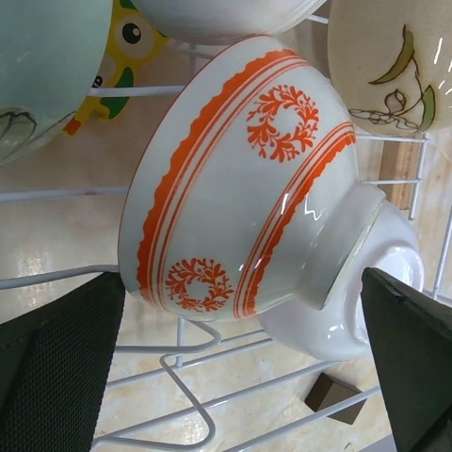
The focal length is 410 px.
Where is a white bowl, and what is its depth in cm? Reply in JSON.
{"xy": [323, 333], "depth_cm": 21.1}
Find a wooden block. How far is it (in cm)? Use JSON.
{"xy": [331, 391], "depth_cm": 33.0}
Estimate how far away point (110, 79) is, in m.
0.174
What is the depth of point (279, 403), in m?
0.318
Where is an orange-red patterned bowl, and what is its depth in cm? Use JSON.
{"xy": [251, 211], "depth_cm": 11.5}
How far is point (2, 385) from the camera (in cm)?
7.3
